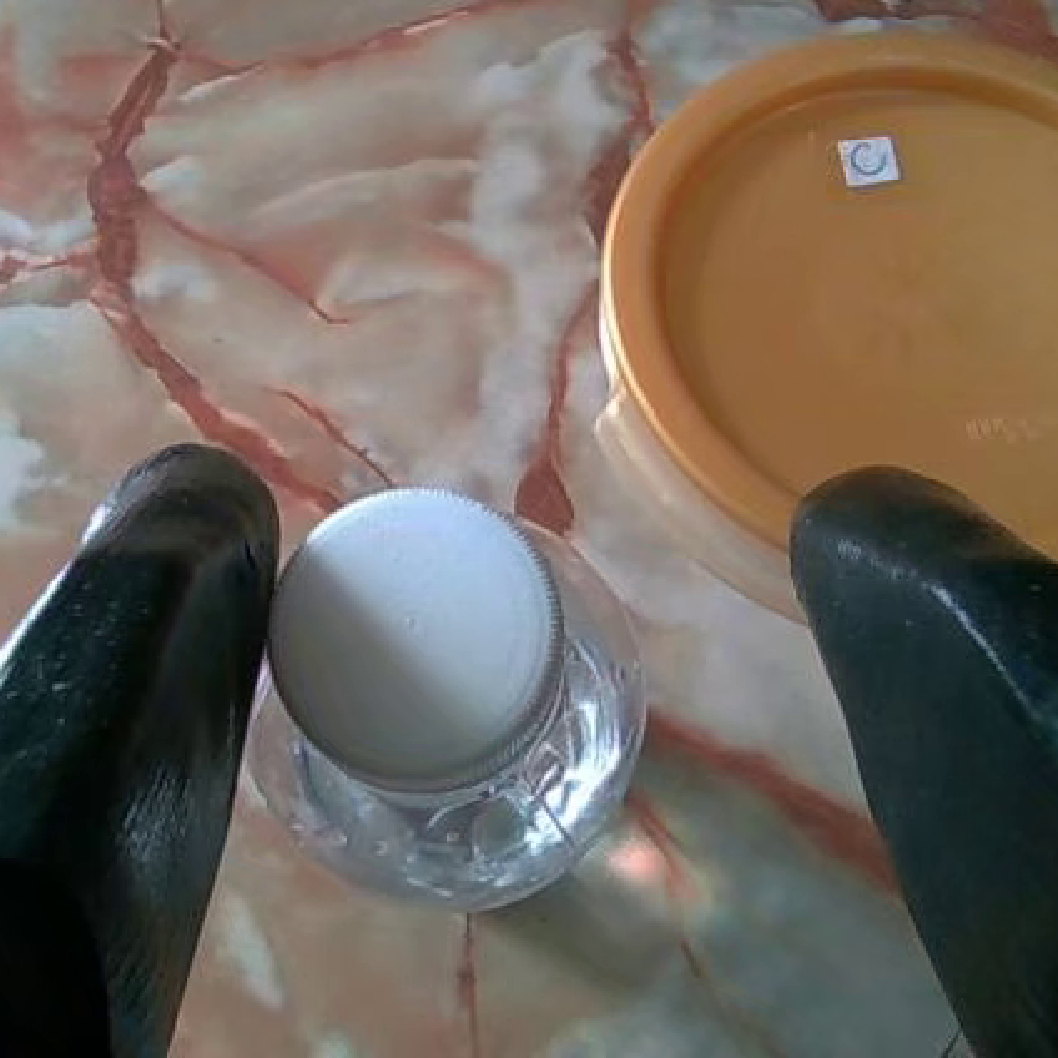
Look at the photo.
Question: How much is the width of the cap at column 412, row 635 (centimetres)?
Answer: approx. 2.7 cm

